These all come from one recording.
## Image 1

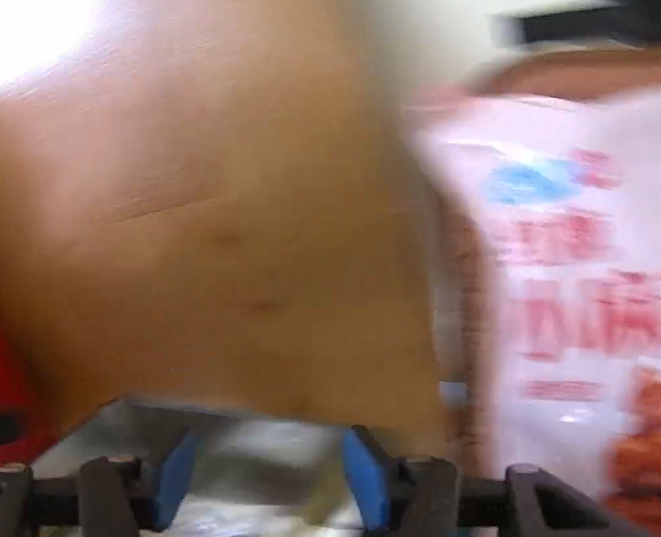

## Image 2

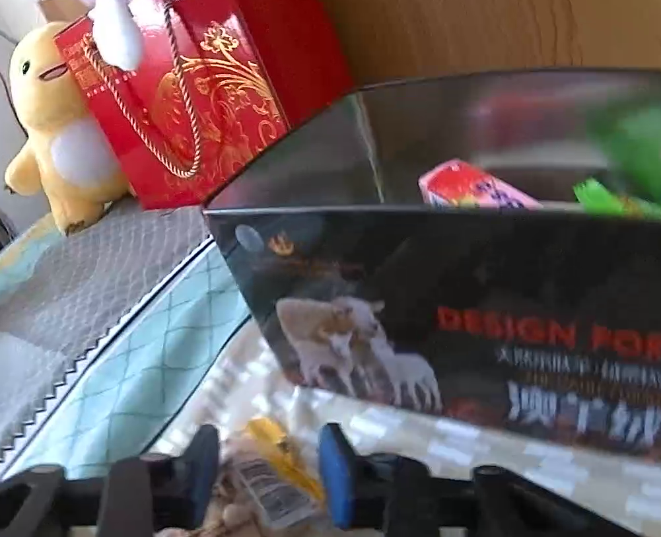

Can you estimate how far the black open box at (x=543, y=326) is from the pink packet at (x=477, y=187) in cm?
The distance from the pink packet at (x=477, y=187) to the black open box at (x=543, y=326) is 8.6 centimeters.
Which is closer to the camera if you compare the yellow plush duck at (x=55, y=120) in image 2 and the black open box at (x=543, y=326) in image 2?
Of the yellow plush duck at (x=55, y=120) in image 2 and the black open box at (x=543, y=326) in image 2, the lower depth value goes to the black open box.
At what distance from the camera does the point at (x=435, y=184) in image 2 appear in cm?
The point at (x=435, y=184) in image 2 lies at roughly 19.5 centimeters from the camera.
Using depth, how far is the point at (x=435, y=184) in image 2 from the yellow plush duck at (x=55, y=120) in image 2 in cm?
The real-world distance between the point at (x=435, y=184) in image 2 and the yellow plush duck at (x=55, y=120) in image 2 is approximately 38.2 centimeters.
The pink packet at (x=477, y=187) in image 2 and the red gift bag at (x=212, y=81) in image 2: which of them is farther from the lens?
Of the pair the pink packet at (x=477, y=187) in image 2 and the red gift bag at (x=212, y=81) in image 2, the one farther out is the red gift bag.
